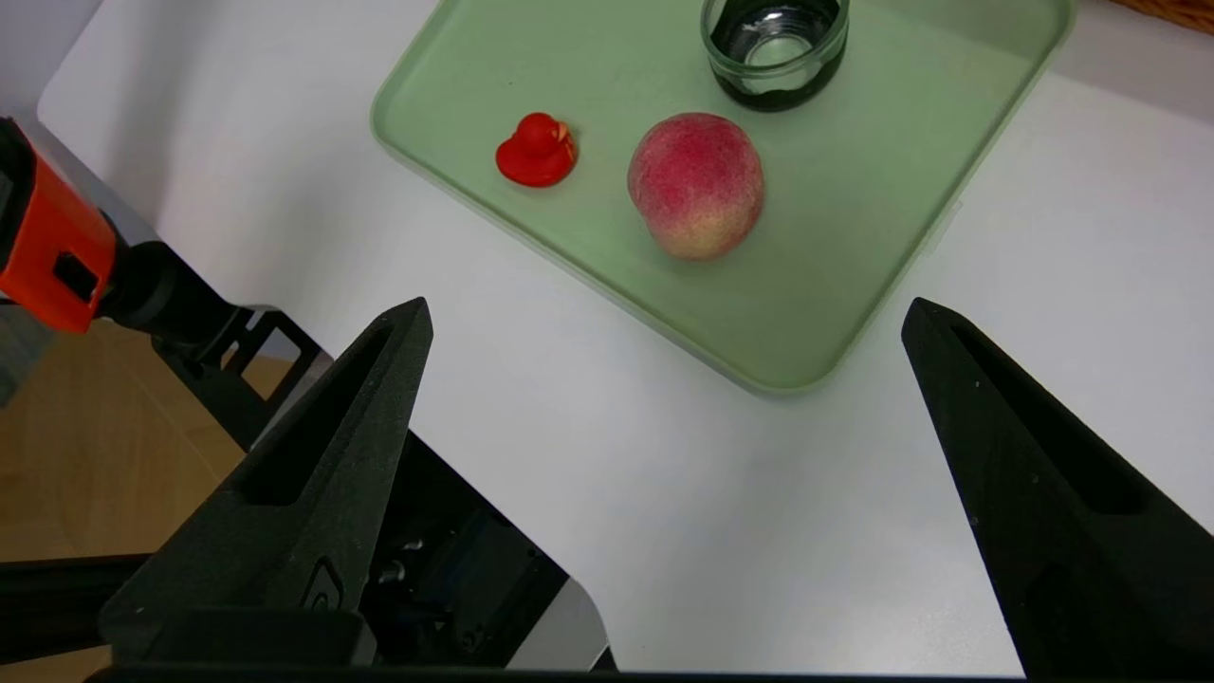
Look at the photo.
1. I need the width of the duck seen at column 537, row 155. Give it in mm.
40 mm
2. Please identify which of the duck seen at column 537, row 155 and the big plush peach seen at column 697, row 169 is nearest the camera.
the big plush peach
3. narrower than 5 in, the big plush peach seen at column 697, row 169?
yes
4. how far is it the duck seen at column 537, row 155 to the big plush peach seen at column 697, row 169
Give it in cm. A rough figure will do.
12 cm
